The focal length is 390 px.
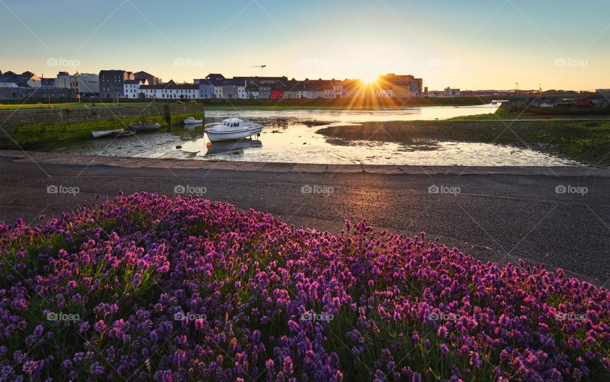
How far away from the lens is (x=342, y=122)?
173 ft

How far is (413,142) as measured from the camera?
29.2m

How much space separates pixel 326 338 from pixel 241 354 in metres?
0.66

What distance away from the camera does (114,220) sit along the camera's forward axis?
5.30 metres

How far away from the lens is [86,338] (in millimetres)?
2762

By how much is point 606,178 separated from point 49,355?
46.0 feet

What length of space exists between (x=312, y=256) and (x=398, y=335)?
147 centimetres

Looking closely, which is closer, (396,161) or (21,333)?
(21,333)

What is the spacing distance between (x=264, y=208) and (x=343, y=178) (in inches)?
162

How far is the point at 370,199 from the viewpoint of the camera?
30.7ft

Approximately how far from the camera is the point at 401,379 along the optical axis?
8.39ft

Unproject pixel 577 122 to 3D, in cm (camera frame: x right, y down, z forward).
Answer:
(2379, -593, 3403)

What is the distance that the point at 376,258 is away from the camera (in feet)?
14.1

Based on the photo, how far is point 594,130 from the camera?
2734cm

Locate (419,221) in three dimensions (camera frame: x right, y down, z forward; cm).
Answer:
(226, 60, 769)

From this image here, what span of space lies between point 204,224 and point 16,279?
223cm

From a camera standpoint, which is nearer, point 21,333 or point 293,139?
point 21,333

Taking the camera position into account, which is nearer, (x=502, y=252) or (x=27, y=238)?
(x=27, y=238)

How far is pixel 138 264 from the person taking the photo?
3645mm

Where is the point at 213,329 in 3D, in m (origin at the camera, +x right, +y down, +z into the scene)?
(-0.70, 1.06, 2.97)

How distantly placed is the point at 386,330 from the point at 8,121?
3401 cm

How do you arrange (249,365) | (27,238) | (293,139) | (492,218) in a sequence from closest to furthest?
(249,365) → (27,238) → (492,218) → (293,139)

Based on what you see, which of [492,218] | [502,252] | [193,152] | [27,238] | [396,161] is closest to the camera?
[27,238]
